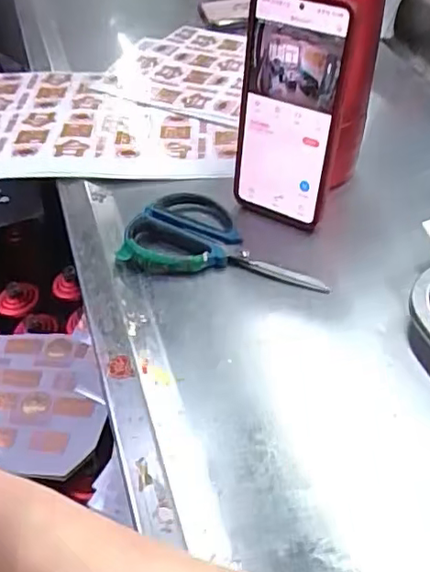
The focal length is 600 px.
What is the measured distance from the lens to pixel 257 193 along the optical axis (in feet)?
1.649

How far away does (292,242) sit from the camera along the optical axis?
488mm

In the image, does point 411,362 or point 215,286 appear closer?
point 411,362

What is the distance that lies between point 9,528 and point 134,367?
0.703 ft

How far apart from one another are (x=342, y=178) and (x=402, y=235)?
82 millimetres

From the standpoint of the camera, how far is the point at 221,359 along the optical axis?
403 millimetres

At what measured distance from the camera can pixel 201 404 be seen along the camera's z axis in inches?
14.91

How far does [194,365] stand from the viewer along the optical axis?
0.400m

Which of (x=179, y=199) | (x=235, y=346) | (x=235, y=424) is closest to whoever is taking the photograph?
(x=235, y=424)

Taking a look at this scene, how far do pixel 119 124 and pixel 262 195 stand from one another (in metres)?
0.197

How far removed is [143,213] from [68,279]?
60.5 cm

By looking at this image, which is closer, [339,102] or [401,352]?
[401,352]

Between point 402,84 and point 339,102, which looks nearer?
point 339,102

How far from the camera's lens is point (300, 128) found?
45.3 cm

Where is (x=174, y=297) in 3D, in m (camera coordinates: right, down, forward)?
(-0.030, 0.009, 0.445)

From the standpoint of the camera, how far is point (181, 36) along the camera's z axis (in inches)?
31.89

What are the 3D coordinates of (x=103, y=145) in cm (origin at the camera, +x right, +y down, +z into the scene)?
(-10.7, -13.4, 58.2)

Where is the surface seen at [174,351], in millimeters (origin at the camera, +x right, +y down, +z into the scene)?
(-28, 45, 410)

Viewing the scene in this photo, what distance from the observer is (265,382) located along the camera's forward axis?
38.3 cm

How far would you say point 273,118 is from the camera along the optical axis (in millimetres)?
461

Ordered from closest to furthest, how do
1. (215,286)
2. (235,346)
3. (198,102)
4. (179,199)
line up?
(235,346), (215,286), (179,199), (198,102)

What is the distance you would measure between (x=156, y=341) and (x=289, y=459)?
5.02 inches
